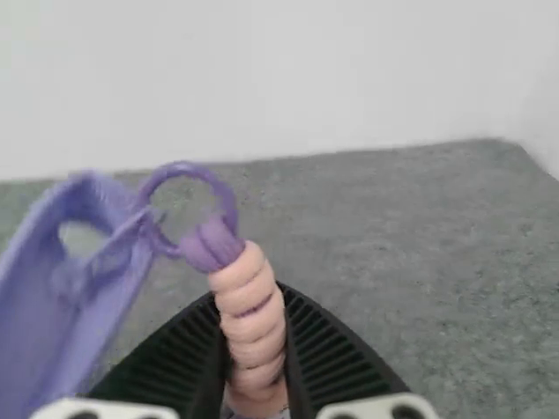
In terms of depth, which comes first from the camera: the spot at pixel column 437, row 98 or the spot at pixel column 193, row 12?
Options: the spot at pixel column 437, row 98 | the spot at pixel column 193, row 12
the spot at pixel column 193, row 12
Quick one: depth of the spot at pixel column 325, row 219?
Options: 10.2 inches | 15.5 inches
15.5 inches
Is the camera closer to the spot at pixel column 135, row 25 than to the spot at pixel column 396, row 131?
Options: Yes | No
Yes
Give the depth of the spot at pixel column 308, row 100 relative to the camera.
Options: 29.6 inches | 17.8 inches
17.8 inches
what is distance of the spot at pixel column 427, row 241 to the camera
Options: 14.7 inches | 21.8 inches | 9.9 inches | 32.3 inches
14.7 inches
